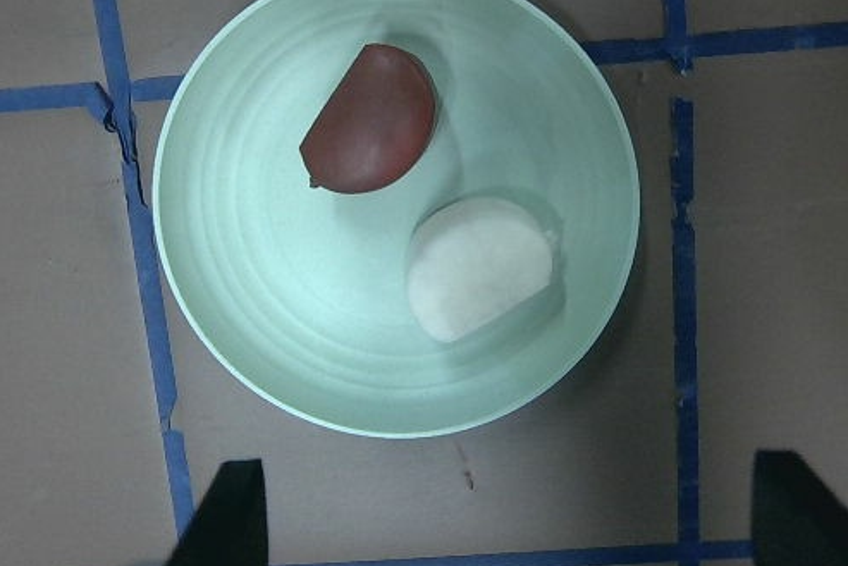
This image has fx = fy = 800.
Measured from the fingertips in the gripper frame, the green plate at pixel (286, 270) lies 8.3cm left, 0.1cm up and 19.5cm forward.
